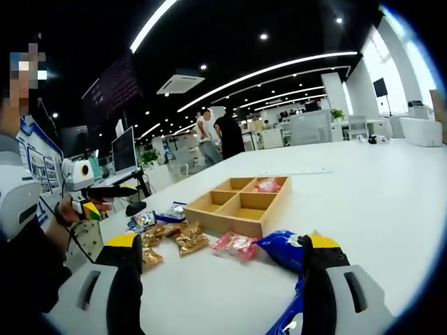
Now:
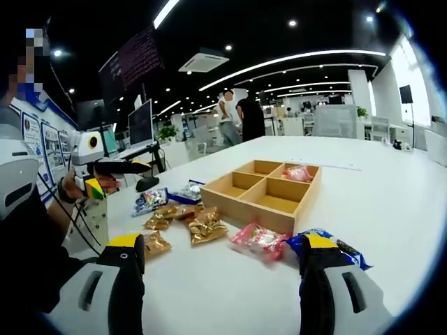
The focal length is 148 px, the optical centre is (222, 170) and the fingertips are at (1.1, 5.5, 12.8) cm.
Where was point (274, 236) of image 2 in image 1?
[246, 240]
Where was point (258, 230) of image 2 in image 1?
[233, 237]
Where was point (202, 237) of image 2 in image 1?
[188, 248]
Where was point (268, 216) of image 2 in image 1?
[240, 225]
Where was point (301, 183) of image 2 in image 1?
[269, 194]
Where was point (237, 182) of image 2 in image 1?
[216, 199]
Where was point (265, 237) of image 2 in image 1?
[238, 242]
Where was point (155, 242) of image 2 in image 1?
[149, 256]
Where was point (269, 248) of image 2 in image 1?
[243, 250]
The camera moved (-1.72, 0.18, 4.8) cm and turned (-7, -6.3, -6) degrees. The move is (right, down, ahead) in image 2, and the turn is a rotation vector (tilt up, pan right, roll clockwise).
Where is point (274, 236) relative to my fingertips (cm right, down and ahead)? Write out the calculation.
In image 1: (246, 240)
Lens distortion: too large to triangulate
Depth ≈ 17.2 cm
Right of the camera ≈ 6.9 cm
Down from the camera ≈ 8.9 cm
Offset = (right, down, depth) − fingertips = (6.9, 8.9, 17.2) − (1.1, 5.5, 12.8) = (5.8, 3.4, 4.4) cm
Would the fingertips close on that exact spot? no
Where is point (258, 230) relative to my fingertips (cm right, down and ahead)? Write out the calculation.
In image 1: (233, 237)
Lens distortion: too large to triangulate
Depth ≈ 19.1 cm
Right of the camera ≈ 5.1 cm
Down from the camera ≈ 8.5 cm
Offset = (right, down, depth) − fingertips = (5.1, 8.5, 19.1) − (1.1, 5.5, 12.8) = (4.0, 3.0, 6.3) cm
Would the fingertips close on that exact spot? no
